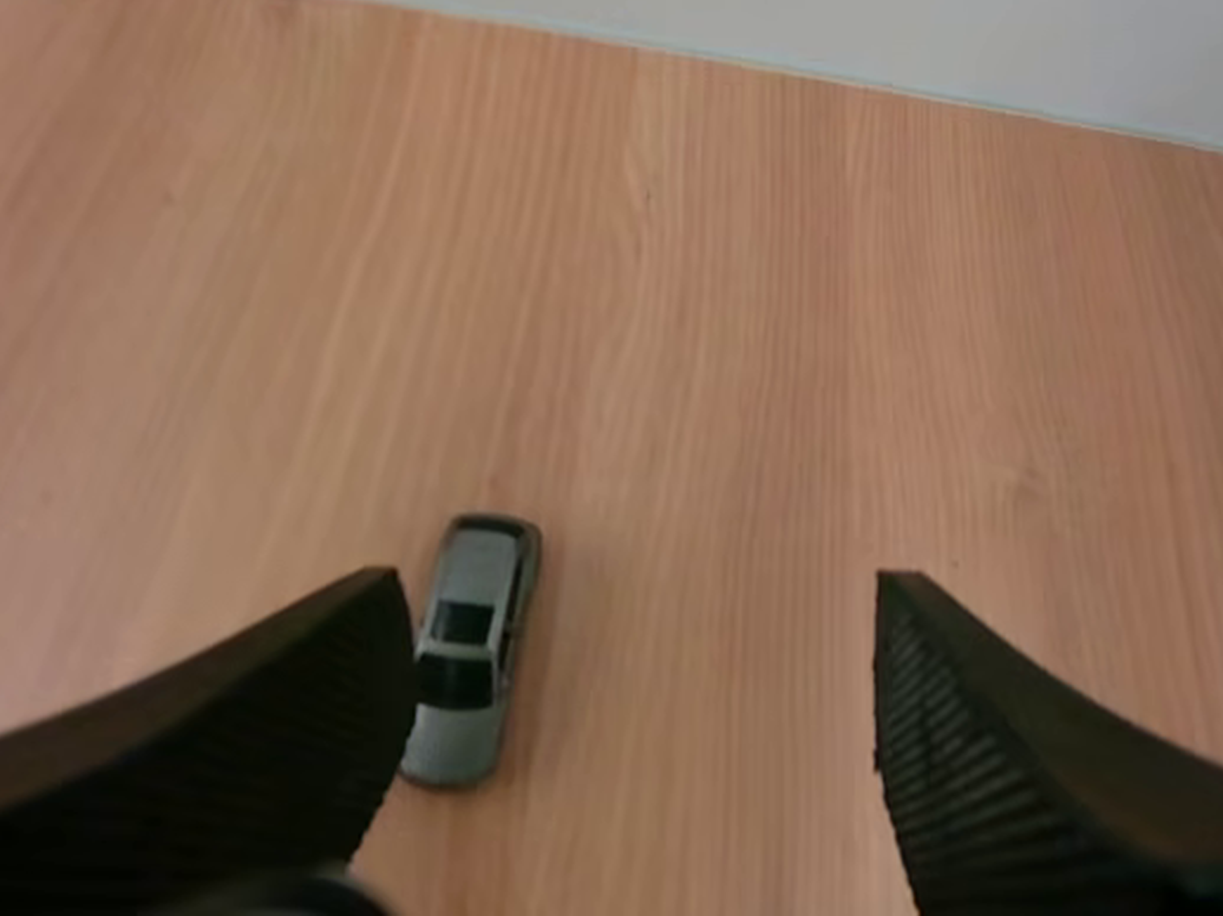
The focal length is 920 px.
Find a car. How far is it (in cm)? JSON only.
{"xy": [492, 551], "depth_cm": 23.6}
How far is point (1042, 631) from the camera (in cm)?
27.5
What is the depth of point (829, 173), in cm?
35.2
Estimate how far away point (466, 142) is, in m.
0.326
